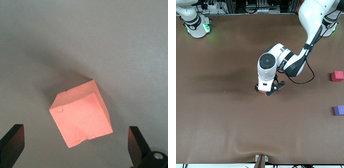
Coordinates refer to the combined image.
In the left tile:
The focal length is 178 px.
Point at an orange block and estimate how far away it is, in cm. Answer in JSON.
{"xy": [81, 113], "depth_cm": 21.4}
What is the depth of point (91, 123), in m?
0.217
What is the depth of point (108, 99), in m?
0.270
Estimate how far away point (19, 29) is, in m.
0.257
